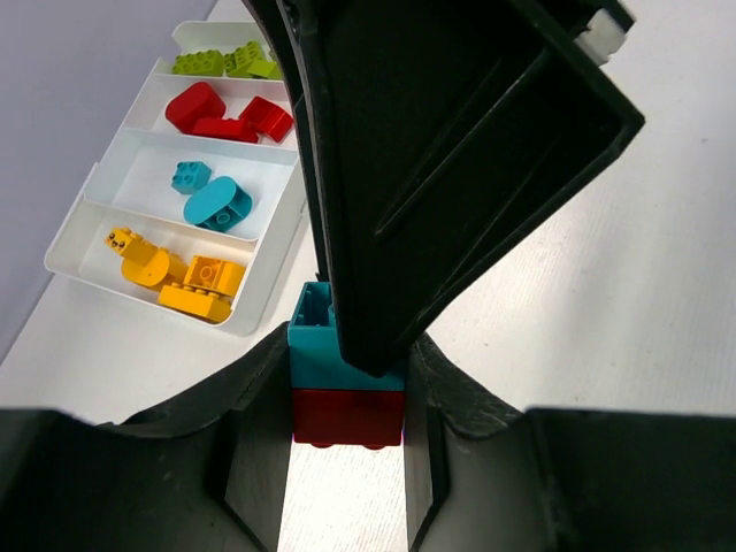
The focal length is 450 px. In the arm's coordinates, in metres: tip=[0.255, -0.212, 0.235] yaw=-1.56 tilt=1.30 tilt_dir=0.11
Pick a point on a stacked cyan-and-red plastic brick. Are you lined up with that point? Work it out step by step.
Stacked cyan-and-red plastic brick: pixel (336, 360)
Where the gripper would land if it went straight down: (346, 334)
Offset right in the picture ~ 0.008 m (as if seen from straight overhead; perspective puts the point's pixel left of the landing spot)
Offset up in the picture ~ -0.016 m
Picture right, in the arm's axes = (cos(yaw), sin(yaw)) = (cos(-1.56), sin(-1.56)) = (0.011, -1.000)
Picture up, in the arm's axes = (-sin(yaw), cos(yaw)) = (1.000, 0.011)
Move = offset right * picture right + offset up * picture up = 0.008 * (0.011, -1.000) + (-0.016) * (1.000, 0.011) = (-0.016, -0.008) m
Target = tip + move = (0.255, -0.212) + (-0.016, -0.008) = (0.239, -0.220) m
Distance to move = sqrt((-0.016)**2 + (-0.008)**2) = 0.018 m
Lined up (within 0.02 m)? 0.018 < 0.02, so yes
